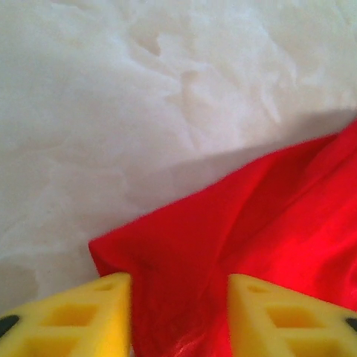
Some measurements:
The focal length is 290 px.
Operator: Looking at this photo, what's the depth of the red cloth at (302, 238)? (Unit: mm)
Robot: about 126 mm
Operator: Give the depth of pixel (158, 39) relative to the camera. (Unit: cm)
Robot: about 11.6 cm
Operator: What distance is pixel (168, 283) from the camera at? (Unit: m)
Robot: about 0.097 m
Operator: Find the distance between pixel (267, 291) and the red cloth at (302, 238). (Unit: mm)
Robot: about 57 mm
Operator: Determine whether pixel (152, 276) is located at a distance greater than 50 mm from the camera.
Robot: yep
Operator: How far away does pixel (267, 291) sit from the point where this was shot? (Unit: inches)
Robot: about 3.1 in
